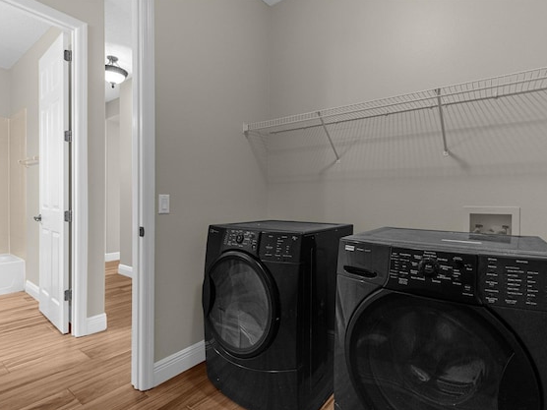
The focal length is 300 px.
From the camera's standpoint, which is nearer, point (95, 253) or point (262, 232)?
point (262, 232)

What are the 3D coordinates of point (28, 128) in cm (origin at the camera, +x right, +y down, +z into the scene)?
(-272, -86, 343)

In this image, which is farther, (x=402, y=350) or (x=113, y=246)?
(x=113, y=246)

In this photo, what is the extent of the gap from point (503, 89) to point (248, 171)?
5.41 feet

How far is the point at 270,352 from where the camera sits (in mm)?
1421

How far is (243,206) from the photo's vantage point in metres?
2.27

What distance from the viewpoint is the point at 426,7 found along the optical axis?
170cm

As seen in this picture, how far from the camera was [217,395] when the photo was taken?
64.0 inches

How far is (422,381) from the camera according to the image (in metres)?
0.94

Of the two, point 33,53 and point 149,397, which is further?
point 33,53

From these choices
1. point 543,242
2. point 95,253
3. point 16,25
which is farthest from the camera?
point 16,25

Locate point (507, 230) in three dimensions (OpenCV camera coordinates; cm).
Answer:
(120, 13, 147)

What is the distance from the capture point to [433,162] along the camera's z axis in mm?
1692

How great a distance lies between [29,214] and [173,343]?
2.75 meters

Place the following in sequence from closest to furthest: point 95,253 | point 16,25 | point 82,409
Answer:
point 82,409, point 95,253, point 16,25

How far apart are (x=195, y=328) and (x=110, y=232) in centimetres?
386

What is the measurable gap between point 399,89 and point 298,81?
2.65 ft

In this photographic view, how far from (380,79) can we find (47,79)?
287 cm

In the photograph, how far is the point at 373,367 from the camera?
103cm

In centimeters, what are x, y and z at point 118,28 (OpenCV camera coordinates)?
(-148, -170, 291)

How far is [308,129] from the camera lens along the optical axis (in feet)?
7.32

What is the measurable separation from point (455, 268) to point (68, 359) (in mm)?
2416

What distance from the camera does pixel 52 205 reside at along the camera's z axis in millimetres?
2634
